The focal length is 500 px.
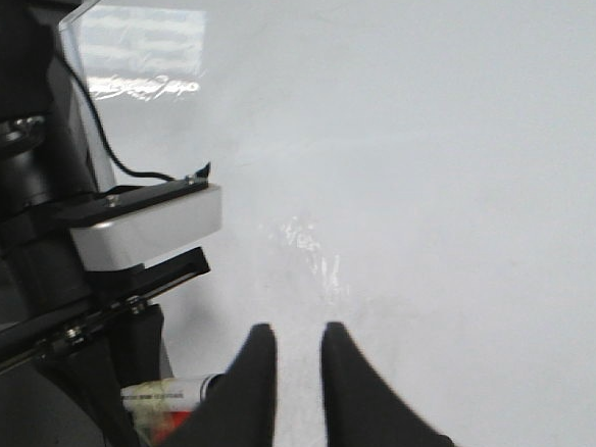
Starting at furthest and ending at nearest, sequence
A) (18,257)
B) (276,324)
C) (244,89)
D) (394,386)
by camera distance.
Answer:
(244,89), (276,324), (394,386), (18,257)

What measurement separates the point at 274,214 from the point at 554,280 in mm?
212

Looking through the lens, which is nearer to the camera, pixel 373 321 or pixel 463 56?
pixel 373 321

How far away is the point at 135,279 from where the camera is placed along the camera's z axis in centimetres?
27.7

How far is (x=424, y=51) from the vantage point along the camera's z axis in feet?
1.39

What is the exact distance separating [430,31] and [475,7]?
0.129 ft

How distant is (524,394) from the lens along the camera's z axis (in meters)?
0.28

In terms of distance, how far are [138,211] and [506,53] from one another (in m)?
0.31

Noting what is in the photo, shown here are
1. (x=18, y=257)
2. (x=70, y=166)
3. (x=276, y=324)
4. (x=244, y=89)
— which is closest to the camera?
(x=18, y=257)

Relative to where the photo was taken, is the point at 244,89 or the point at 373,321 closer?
the point at 373,321

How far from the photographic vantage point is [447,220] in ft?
1.14

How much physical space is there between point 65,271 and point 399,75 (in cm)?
30.6

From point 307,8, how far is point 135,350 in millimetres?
389

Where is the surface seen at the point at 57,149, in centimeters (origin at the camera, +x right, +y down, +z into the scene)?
(-12.6, -3.9, 26.5)

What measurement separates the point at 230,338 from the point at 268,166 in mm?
153

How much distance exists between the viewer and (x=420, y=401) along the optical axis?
0.989 ft

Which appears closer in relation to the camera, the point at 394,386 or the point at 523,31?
the point at 394,386

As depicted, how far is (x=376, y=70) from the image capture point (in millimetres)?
438

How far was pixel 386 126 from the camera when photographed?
40.7cm

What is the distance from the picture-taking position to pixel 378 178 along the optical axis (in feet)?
1.27

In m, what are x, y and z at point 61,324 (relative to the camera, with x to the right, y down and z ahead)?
(-0.114, 0.049, 0.245)

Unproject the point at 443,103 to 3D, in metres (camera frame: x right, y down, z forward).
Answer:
(0.114, -0.094, 0.393)

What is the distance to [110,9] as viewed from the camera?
695 mm
